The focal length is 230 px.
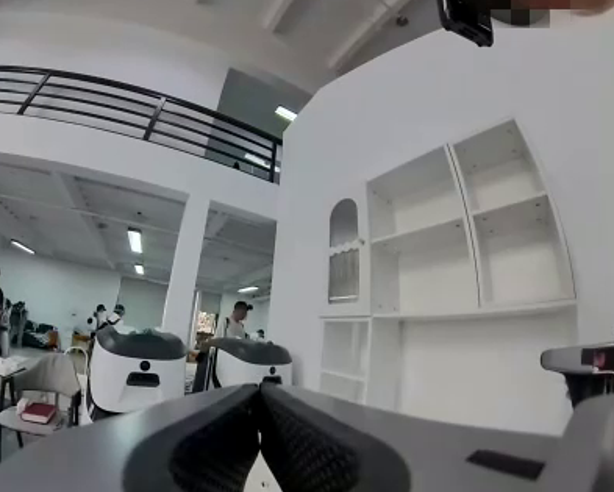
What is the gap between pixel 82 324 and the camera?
3891mm

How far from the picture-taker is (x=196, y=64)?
9.319 ft

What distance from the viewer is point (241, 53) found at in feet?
10.17

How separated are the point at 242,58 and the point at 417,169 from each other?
11.743 ft

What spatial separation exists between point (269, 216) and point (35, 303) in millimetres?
6206

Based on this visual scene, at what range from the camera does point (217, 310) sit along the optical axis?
15.715ft

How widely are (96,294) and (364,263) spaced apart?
6.30 meters

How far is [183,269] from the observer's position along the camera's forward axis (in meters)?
1.84

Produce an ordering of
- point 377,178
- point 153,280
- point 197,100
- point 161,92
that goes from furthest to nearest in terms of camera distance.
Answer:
point 153,280, point 197,100, point 161,92, point 377,178

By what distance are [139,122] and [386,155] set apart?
251.4 cm

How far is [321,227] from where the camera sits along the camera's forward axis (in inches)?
74.03

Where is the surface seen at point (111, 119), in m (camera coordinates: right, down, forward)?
(-1.984, -1.442, 1.848)

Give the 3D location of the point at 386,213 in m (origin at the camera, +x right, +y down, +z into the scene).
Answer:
(0.409, -0.169, 1.226)

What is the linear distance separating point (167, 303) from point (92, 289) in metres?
4.79

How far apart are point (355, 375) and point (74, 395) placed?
1.56 meters

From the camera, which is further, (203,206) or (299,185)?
(299,185)

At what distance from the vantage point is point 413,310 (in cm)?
106.9

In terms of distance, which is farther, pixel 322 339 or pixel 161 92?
pixel 161 92

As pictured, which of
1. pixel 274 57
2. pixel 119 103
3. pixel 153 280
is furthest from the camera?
pixel 153 280

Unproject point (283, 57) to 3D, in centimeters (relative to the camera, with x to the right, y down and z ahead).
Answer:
(-25.0, -322.1, 350.8)

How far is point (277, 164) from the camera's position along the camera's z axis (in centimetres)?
304.9

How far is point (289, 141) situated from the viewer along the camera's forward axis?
278.2cm
